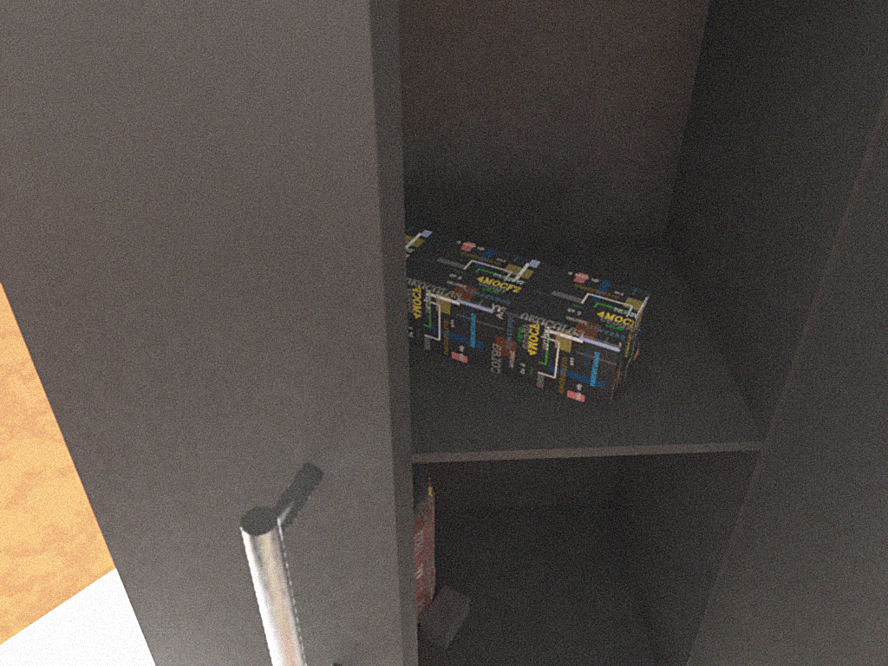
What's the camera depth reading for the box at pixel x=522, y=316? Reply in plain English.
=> As far as I can tell, the box at pixel x=522, y=316 is 36.5 centimetres from the camera.
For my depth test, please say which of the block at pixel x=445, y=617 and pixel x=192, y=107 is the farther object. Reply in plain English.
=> Comparing how far the block at pixel x=445, y=617 and pixel x=192, y=107 are from the camera, the farther is the block at pixel x=445, y=617.
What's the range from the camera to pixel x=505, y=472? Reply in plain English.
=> The estimated depth of pixel x=505, y=472 from the camera is 61.0 centimetres.
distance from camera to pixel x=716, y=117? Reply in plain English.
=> Pixel x=716, y=117 lies at roughly 40.0 centimetres from the camera.
